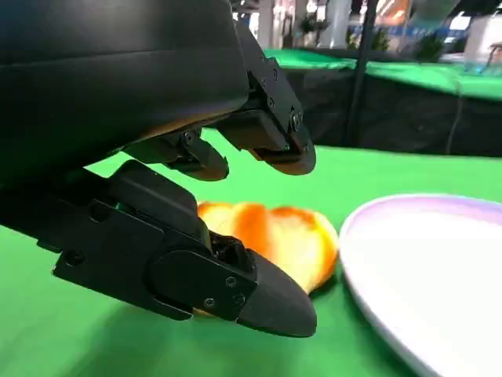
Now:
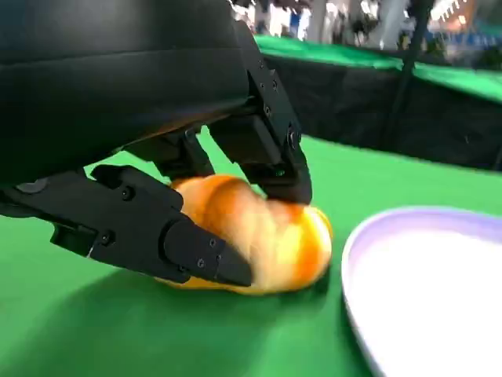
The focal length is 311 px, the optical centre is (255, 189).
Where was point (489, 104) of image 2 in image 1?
[436, 95]
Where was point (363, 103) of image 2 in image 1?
[324, 102]
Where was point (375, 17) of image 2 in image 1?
[323, 17]
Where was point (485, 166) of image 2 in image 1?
[439, 151]
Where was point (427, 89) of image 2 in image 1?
[381, 85]
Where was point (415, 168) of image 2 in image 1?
[382, 160]
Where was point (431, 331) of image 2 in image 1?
[424, 299]
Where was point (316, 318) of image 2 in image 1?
[326, 304]
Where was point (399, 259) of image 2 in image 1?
[386, 243]
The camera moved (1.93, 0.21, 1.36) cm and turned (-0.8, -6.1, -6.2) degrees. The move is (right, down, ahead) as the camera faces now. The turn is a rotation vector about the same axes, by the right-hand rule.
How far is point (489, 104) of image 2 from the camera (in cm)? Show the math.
In image 1: (436, 95)
Lens distortion: small
Without the rotation = (436, 95) rotated by (0.8, 6.1, 6.2) degrees = (495, 107)
Disparity in x = 495 - 489 = 6 px, too small to triangulate
Depth ~ 62.8 cm
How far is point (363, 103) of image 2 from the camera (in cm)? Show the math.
In image 1: (324, 102)
Lens distortion: small
Without the rotation = (324, 102) rotated by (0.8, 6.1, 6.2) degrees = (370, 105)
Disparity in x = 370 - 363 = 7 px, too small to triangulate
Depth ~ 73.2 cm
